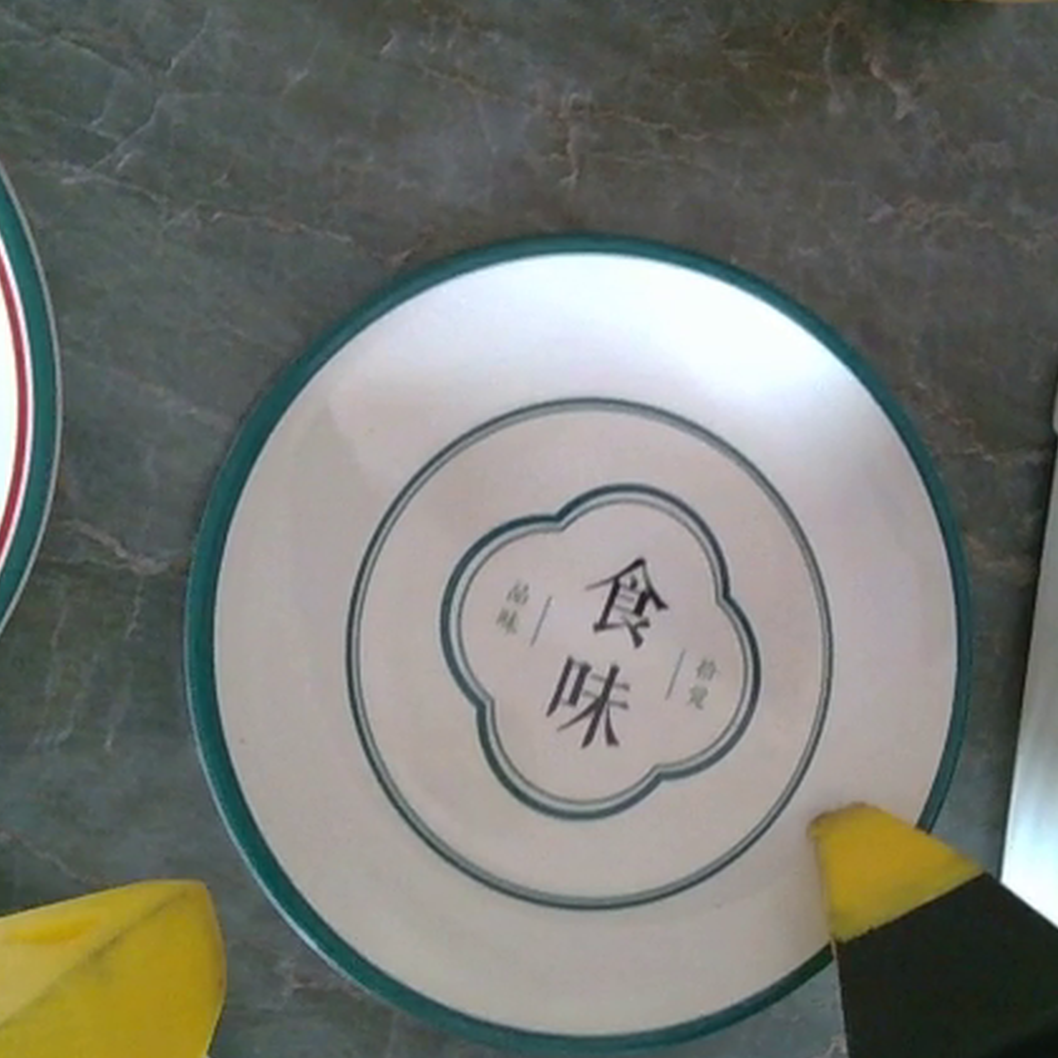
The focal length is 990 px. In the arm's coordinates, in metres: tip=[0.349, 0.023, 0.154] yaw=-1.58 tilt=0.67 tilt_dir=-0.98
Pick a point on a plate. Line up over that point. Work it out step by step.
Plate: pixel (580, 573)
Where the gripper would land: (305, 688)
Error right in the image ≈ 0.064 m
Error up in the image ≈ 0.021 m
Image right, in the arm's axes = (cos(yaw), sin(yaw)) = (cos(-1.58), sin(-1.58)) = (-0.009, -1.000)
Image up, in the arm's axes = (-sin(yaw), cos(yaw)) = (1.000, -0.009)
Move = error right × image right + error up × image up = 0.064 × (-0.009, -1.000) + 0.021 × (1.000, -0.009) = (0.020, -0.064) m
Goal = tip + move = (0.349, 0.023) + (0.020, -0.064) = (0.369, -0.041) m
Length of the move = √(0.020² + (-0.064)²) = 0.067 m
Lined up already (within 0.02 m)? 0.067 ≥ 0.02, so no
